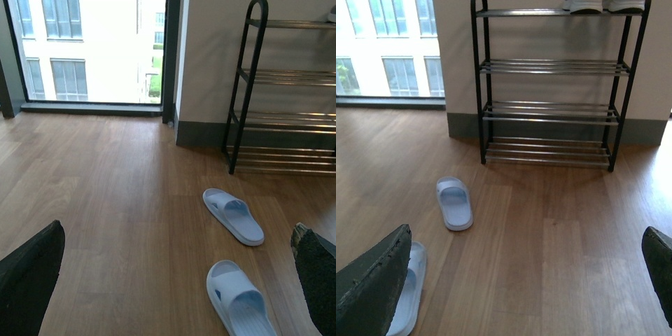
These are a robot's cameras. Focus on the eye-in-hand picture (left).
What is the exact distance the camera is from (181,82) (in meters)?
1.140

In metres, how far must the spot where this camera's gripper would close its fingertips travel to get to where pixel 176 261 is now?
0.652

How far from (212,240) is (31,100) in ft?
4.752

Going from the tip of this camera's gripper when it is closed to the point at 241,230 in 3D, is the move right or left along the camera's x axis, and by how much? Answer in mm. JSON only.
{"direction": "right", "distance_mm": 199}

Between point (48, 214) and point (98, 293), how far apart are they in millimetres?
328

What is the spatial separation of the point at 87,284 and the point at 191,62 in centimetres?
88.0

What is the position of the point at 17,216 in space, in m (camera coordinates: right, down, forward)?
(-0.461, 0.149, 0.820)

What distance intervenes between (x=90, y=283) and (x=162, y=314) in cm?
18.5

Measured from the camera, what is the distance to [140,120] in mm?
1495

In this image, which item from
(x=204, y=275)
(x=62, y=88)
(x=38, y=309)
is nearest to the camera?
(x=38, y=309)

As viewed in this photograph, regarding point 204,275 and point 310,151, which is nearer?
point 204,275

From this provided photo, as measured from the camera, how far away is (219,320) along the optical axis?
0.597 meters

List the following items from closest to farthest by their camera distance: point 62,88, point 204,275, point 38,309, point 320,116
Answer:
1. point 38,309
2. point 204,275
3. point 320,116
4. point 62,88

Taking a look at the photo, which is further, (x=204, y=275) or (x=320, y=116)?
(x=320, y=116)

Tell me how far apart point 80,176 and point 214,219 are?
504 millimetres

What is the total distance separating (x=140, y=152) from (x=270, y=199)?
1.778ft

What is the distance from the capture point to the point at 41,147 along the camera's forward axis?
1.204 m

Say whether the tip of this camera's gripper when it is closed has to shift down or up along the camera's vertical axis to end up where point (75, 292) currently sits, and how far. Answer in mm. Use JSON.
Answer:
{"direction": "down", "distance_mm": 265}

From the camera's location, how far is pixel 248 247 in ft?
2.520

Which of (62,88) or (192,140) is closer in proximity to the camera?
(192,140)

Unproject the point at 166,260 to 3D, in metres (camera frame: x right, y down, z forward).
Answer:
(-0.003, 0.238, 0.718)

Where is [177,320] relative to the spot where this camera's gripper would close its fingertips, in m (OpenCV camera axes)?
(0.018, 0.302, 0.489)

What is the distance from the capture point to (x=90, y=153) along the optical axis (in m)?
1.175

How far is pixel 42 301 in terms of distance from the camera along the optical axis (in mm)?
82

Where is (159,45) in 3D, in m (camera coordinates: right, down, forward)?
(-0.050, -0.731, 1.667)

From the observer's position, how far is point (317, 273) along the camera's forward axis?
86 millimetres

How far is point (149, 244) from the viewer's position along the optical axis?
757mm
